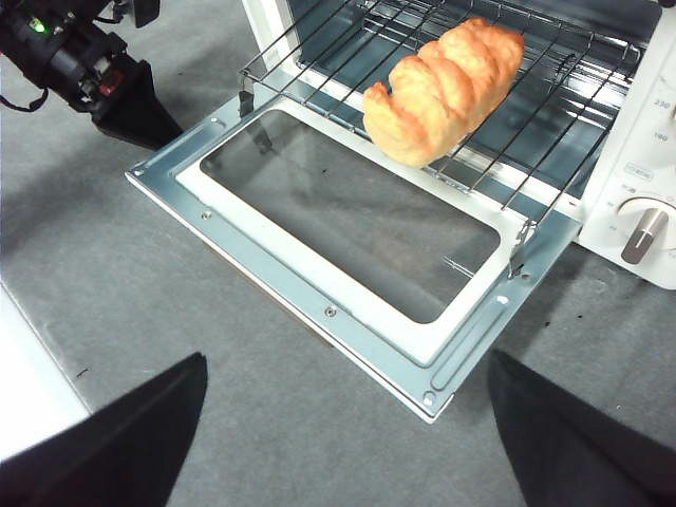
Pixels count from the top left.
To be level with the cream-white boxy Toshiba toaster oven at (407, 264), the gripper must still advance 22.7 cm.
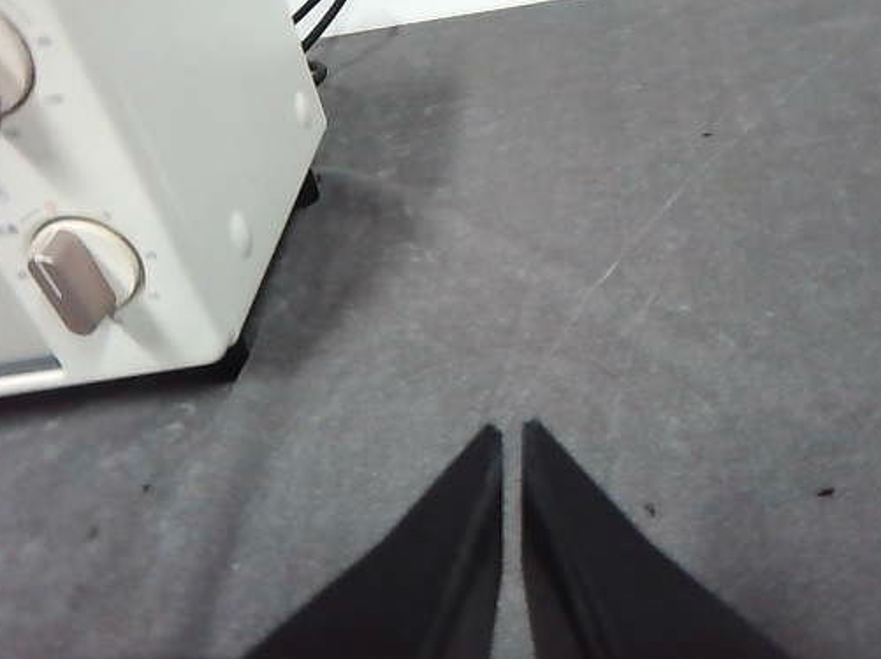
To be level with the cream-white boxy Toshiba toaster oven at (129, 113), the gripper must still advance 14.7 cm.
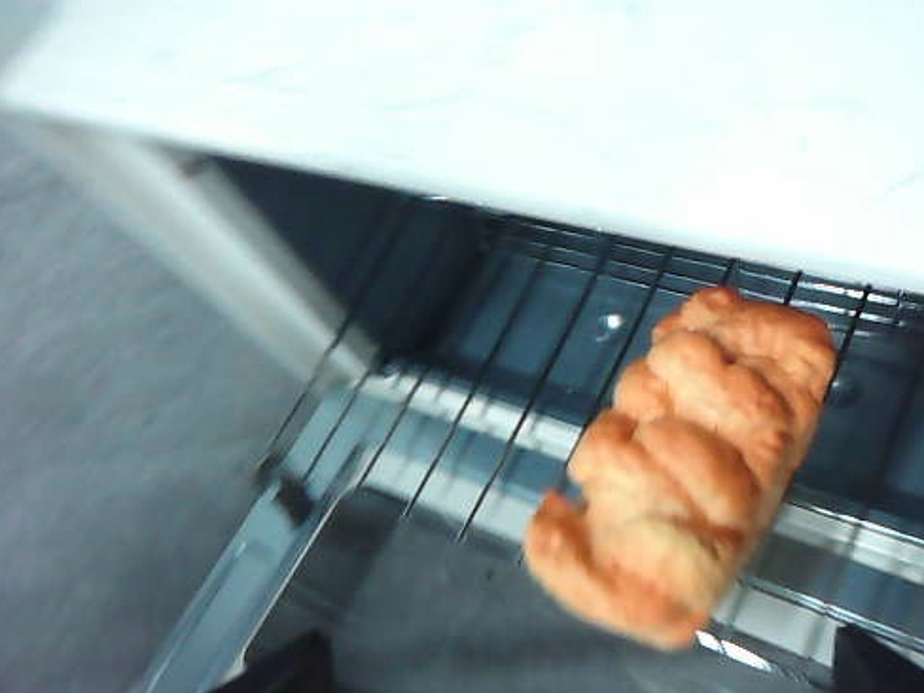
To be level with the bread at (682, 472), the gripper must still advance 9.2 cm.
